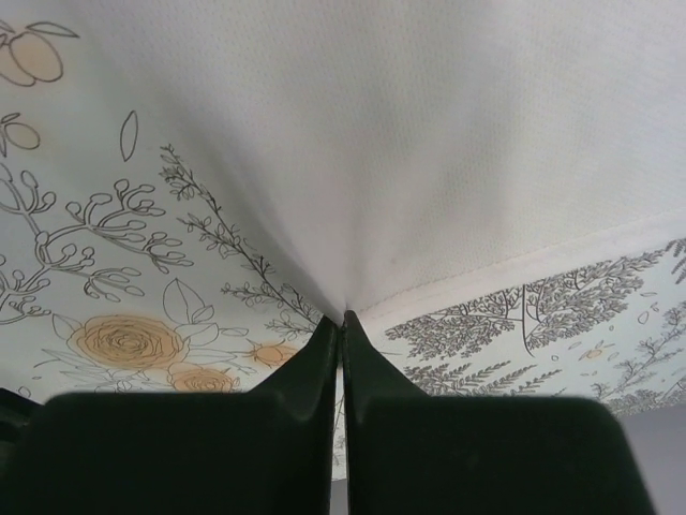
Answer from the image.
The camera's distance to point (517, 358) is greater than its distance to point (392, 203) by 8.4 cm.
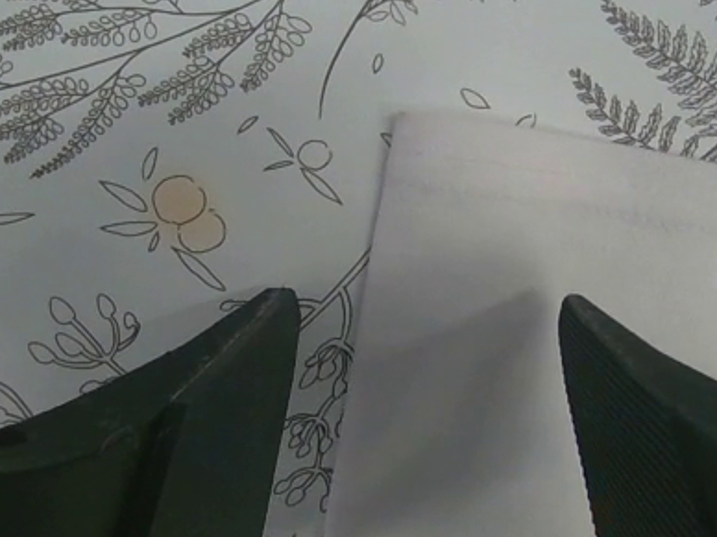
The camera's distance to point (246, 95) is greater than its distance to point (231, 464) by 4.1 cm.
